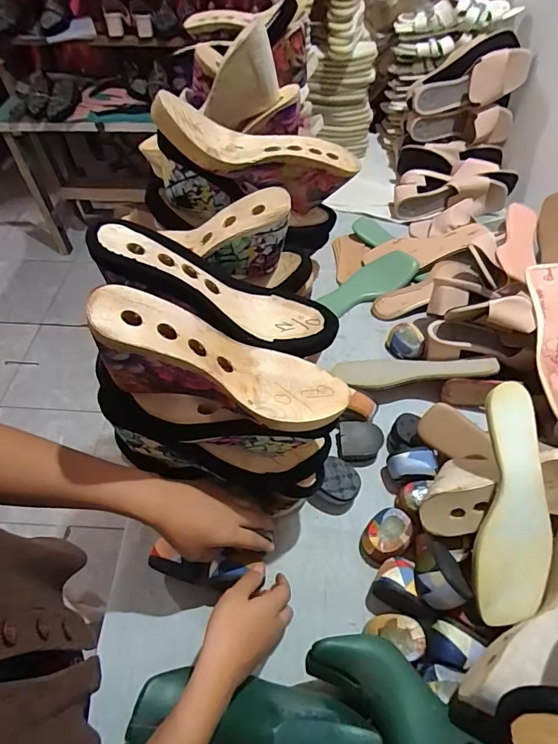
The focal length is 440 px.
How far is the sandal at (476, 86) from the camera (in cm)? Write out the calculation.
Edge pixels: (414, 112), (532, 56)
True span ≈ 28.1 cm
Apparent span = √((532 - 414)² + (112 - 56)²) = 131 px
Depth = focal length · true span / apparent span = 440 · 28.1 / 131 = 94.4 cm
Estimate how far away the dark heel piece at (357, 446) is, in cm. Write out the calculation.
Edge pixels: (336, 443), (383, 443)
True span ≈ 6.8 cm
Apparent span = 383 - 336 = 47 px
Depth = focal length · true span / apparent span = 440 · 6.8 / 47 = 63.7 cm
